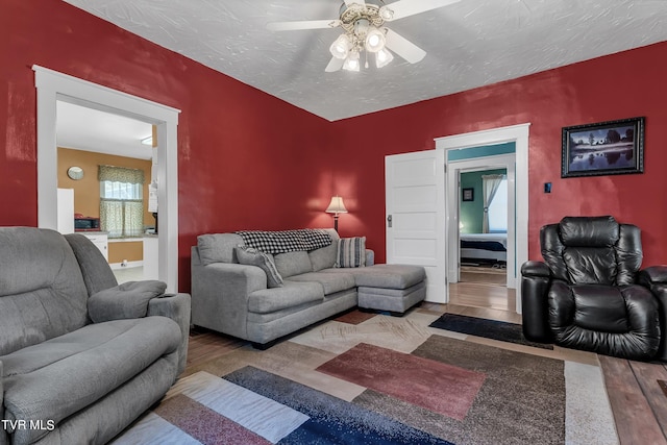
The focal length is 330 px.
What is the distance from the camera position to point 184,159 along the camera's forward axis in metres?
3.20

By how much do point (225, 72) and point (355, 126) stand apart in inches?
82.2

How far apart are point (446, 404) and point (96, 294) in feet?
7.27

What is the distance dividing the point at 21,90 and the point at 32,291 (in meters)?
1.42

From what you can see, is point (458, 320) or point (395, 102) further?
point (395, 102)

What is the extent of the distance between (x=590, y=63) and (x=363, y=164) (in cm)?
277

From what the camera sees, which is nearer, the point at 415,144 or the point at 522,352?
the point at 522,352

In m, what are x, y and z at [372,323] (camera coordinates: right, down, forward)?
(0.40, 1.05, 3.38)

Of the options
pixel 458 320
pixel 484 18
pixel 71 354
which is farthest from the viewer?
pixel 458 320

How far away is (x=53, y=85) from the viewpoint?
2.34 m

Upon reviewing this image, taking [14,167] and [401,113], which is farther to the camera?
[401,113]

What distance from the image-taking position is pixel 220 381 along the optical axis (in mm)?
2133

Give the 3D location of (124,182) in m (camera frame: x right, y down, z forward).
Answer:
(-4.80, -0.91, 7.51)

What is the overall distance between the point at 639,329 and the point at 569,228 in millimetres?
1024

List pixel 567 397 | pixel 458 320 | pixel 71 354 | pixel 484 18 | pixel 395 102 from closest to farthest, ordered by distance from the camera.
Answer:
pixel 71 354, pixel 567 397, pixel 484 18, pixel 458 320, pixel 395 102

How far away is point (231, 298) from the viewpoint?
9.10ft

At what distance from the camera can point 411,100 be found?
430cm

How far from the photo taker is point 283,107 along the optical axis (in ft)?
14.2

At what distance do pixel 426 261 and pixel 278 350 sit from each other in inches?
94.9

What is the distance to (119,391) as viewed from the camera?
152cm

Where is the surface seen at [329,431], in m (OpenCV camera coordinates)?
(-0.02, 1.04, 1.62)

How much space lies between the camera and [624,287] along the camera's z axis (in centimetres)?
259

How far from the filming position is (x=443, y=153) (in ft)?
13.8
